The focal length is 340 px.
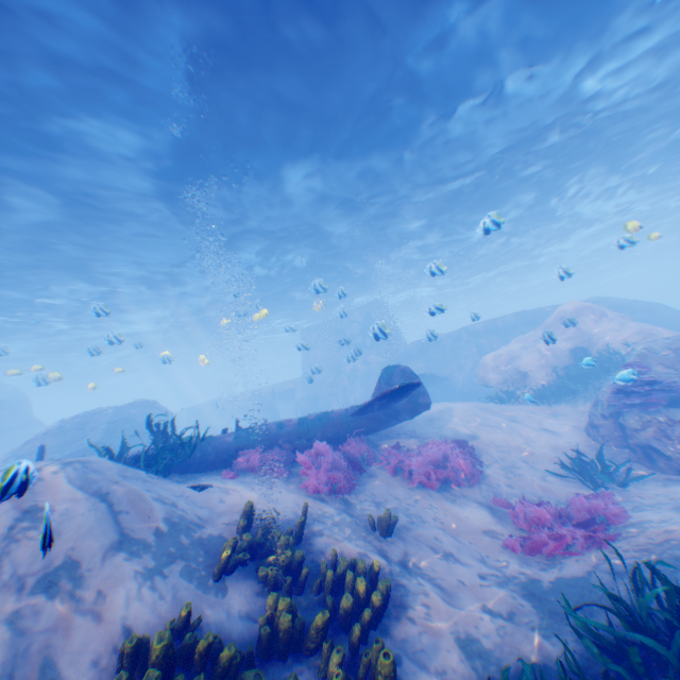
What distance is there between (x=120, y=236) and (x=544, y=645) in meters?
18.8

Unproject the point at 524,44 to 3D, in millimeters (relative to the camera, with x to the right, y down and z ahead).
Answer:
(5515, -8853, 10172)

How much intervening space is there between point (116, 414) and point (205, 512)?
52.2 ft

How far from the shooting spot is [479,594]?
5355 mm

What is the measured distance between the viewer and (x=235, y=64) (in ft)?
29.2

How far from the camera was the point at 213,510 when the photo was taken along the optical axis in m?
6.37

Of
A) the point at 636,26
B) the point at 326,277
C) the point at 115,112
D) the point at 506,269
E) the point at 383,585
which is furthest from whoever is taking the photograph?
the point at 506,269

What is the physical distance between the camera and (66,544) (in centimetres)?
429

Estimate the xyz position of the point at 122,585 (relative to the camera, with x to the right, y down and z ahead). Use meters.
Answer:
(-2.67, 3.02, 4.18)

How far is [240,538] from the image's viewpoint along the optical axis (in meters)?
5.62

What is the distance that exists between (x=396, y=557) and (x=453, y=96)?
44.7 feet

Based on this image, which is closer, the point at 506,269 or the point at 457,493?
the point at 457,493

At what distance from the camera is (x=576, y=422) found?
41.5ft

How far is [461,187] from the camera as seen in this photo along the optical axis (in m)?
17.7

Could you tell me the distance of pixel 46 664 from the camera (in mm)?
3340

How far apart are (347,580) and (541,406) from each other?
12986 mm

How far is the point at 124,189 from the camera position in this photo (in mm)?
12539

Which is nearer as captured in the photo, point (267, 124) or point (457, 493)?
point (457, 493)

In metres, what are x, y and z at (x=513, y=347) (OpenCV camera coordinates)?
(10.17, 0.47, 19.91)

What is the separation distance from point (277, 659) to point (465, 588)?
3.13 metres

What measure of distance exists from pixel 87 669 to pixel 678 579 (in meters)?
7.32

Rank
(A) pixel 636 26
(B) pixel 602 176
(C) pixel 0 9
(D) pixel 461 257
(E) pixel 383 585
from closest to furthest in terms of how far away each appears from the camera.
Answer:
1. (E) pixel 383 585
2. (C) pixel 0 9
3. (A) pixel 636 26
4. (B) pixel 602 176
5. (D) pixel 461 257

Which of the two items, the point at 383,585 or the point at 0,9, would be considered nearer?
the point at 383,585
